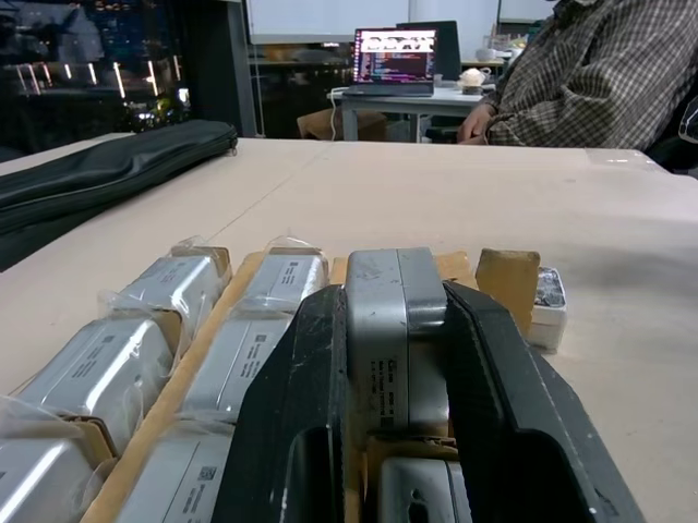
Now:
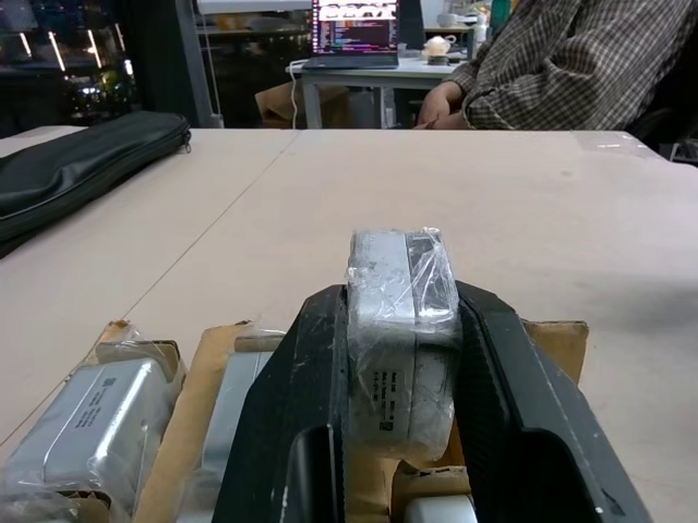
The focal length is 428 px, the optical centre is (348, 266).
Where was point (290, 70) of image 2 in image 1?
[331, 96]
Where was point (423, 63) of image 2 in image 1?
[458, 93]
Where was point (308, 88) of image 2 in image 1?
[346, 114]
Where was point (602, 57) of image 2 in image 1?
[617, 82]
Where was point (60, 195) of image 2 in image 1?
[131, 177]
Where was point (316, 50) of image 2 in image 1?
[357, 79]
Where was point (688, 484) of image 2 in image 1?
[596, 369]
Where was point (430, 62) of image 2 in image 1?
[464, 92]
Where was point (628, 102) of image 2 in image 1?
[645, 126]
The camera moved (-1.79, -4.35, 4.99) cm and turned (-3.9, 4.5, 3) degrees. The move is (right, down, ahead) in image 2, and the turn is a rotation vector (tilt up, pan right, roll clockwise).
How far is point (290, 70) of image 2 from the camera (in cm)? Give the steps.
In image 1: (331, 96)
Lens distortion: small
Without the rotation = (331, 96) rotated by (3.9, -4.5, -3) degrees = (286, 62)
Shift in y = 62 - 70 = -8 px, too small to triangulate
Estimated depth ≈ 131.1 cm
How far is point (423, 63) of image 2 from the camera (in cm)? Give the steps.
In image 1: (458, 93)
Lens distortion: small
Without the rotation = (458, 93) rotated by (3.9, -4.5, -3) degrees = (416, 56)
Shift in x = 416 - 423 = -7 px, too small to triangulate
Estimated depth ≈ 131.4 cm
